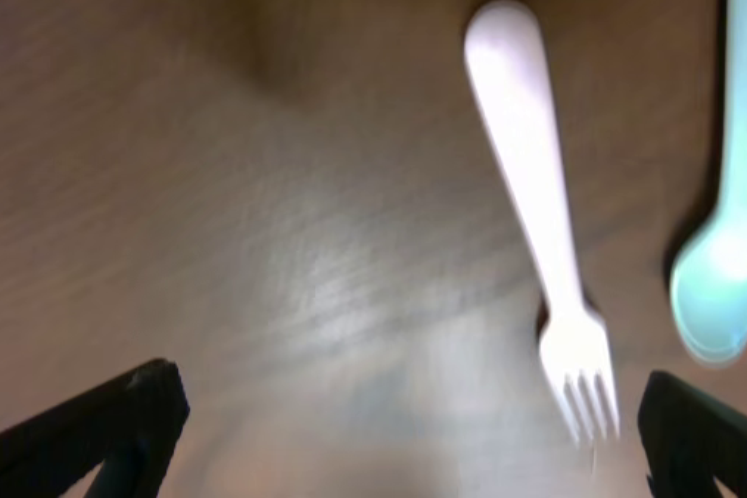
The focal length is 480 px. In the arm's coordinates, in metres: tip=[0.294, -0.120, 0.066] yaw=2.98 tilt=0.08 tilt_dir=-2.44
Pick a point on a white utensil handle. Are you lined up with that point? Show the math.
White utensil handle: at (506, 62)
Spot straight below the gripper: (395, 249)
Error right in the image ≈ 0.033 m
Error up in the image ≈ 0.062 m
Image right, in the arm's axes = (cos(yaw), sin(yaw)) = (cos(2.98), sin(2.98)) = (-0.987, 0.161)
Image up, in the arm's axes = (-sin(yaw), cos(yaw)) = (-0.161, -0.987)
Move = error right · image right + error up · image up = 0.033 · (-0.987, 0.161) + 0.062 · (-0.161, -0.987) = (-0.043, -0.056) m
Target = tip + move = (0.294, -0.120) + (-0.043, -0.056) = (0.251, -0.176) m
Length of the move = √((-0.043)² + (-0.056)²) = 0.071 m
Lined up (within 0.02 m)? 0.071 ≥ 0.02, so no
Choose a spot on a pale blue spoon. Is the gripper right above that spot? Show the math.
Pale blue spoon: at (722, 262)
Spot straight below the gripper: (395, 249)
Error right in the image ≈ 0.112 m
Error up in the image ≈ -0.003 m
Image right, in the arm's axes = (cos(yaw), sin(yaw)) = (cos(2.98), sin(2.98)) = (-0.987, 0.161)
Image up, in the arm's axes = (-sin(yaw), cos(yaw)) = (-0.161, -0.987)
Move = error right · image right + error up · image up = 0.112 · (-0.987, 0.161) + (-0.003) · (-0.161, -0.987) = (-0.110, 0.021) m
Target = tip + move = (0.294, -0.120) + (-0.110, 0.021) = (0.184, -0.099) m
Length of the move = √((-0.110)² + 0.021²) = 0.112 m
Lined up (within 0.02 m)? 0.112 ≥ 0.02, so no
